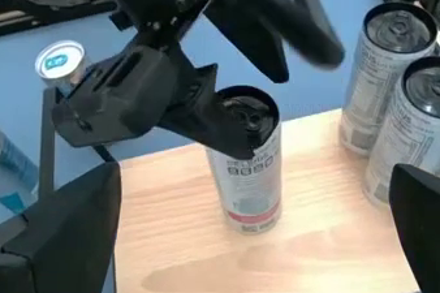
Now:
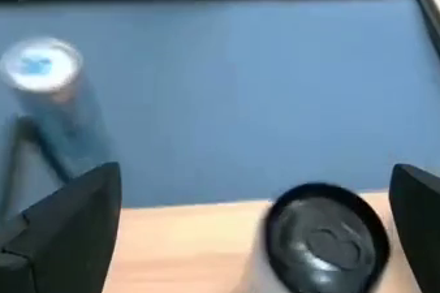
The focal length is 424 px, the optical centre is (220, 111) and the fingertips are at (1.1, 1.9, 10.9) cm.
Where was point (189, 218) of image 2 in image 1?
[182, 155]
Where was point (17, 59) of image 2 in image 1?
[44, 60]
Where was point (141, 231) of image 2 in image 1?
[151, 170]
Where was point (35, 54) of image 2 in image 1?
[56, 53]
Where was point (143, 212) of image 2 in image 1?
[150, 157]
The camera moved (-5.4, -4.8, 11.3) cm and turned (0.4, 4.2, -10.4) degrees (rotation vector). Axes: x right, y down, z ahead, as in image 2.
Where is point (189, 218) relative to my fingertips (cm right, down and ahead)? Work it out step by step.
In image 1: (182, 155)
Lens distortion: small
With the camera's turn undone = (182, 155) rotated by (-0.4, -4.2, 10.4) degrees = (143, 148)
Shift in y = 148 − 218 = -70 px
Pixels from centre = 148 − 111 = 37 px
Depth = (focal length × move down − pixels from centre × move ahead) / shift = (424 × (-4.8) − 37 × 11.3) / (-70) = (-2035.2 − 418.1) / (-70) = -2453.3 / (-70) = 35.0 cm
Right of the camera = (x − centre x) × depth / focal length = (189 − 220) × 35.0 / 424 = -2.6 cm
Down from the camera = (y − centre y) × depth / focal length = (218 − 111) × 35.0 / 424 = 8.8 cm
From the fingertips = (right, down, depth) − fingertips = (-2.6, 8.8, 35.0) − (1.1, 1.9, 10.9) = (-3.7, 6.9, 24.1) cm
Would the fingertips close on that exact spot? no
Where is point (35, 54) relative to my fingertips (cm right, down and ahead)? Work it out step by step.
In image 1: (56, 53)
Lens distortion: small
With the camera's turn undone = (56, 53) rotated by (-0.4, -4.2, 10.4) degrees = (33, 22)
Shift in y = 22 − 54 = -32 px
Pixels from centre = 22 − 111 = -89 px
Depth = (focal length × move down − pixels from centre × move ahead) / shift = (424 × (-4.8) − (-89) × 11.3) / (-32) = (-2035.2 − (-1005.7)) / (-32) = -1029.5 / (-32) = 32.2 cm
Right of the camera = (x − centre x) × depth / focal length = (35 − 220) × 32.2 / 424 = -14.0 cm
Down from the camera = (y − centre y) × depth / focal length = (54 − 111) × 32.2 / 424 = -4.3 cm
From the fingertips = (right, down, depth) − fingertips = (-14.0, -4.3, 32.2) − (1.1, 1.9, 10.9) = (-15.1, -6.2, 21.3) cm
Would the fingertips close on that exact spot? no
